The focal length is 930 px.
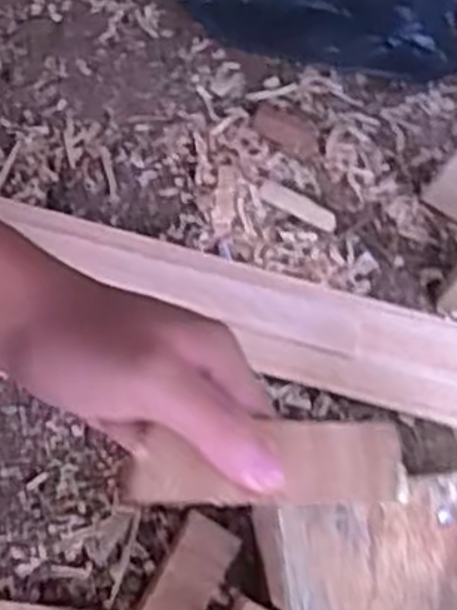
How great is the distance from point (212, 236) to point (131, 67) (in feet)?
0.406

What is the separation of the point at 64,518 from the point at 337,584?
0.167 m

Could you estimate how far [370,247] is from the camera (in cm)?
56.6

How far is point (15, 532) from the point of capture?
506 mm

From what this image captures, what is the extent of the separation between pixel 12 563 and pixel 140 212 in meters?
0.209

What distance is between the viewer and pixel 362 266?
1.852ft

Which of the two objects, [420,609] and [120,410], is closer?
[120,410]

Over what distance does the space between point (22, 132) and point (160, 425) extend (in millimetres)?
276

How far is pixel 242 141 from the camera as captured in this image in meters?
0.573

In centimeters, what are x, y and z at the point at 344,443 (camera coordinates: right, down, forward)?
(4.2, 5.0, 36.2)

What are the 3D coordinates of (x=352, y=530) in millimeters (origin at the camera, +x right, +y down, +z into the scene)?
(50, 92, 411)

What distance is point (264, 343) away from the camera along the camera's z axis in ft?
1.756

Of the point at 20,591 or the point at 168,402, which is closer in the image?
the point at 168,402

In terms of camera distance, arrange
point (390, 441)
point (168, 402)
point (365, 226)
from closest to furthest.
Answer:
1. point (168, 402)
2. point (390, 441)
3. point (365, 226)

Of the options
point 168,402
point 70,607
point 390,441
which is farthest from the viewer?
point 70,607

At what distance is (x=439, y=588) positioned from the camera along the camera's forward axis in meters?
0.406

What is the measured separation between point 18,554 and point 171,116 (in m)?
0.270

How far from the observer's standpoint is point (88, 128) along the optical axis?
1.857 ft

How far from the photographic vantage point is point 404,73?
575 mm

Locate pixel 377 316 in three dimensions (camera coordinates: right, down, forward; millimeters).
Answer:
(84, 6, 551)

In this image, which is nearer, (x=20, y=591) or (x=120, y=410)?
(x=120, y=410)

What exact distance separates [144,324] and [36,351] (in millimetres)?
41

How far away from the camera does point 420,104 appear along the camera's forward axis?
0.592m
